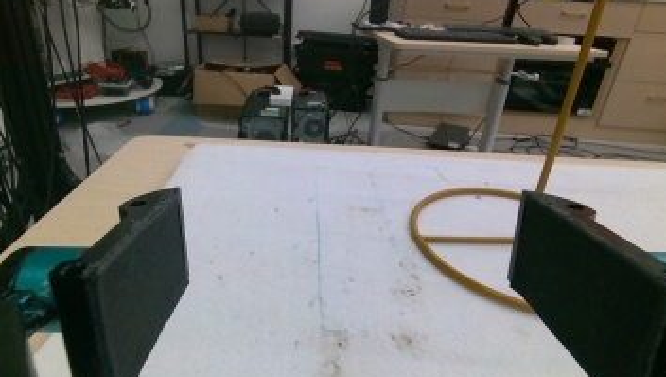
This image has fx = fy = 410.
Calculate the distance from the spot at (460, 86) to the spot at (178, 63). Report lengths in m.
2.08
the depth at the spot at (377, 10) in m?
1.71
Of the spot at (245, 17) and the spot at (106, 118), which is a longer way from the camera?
spot at (245, 17)
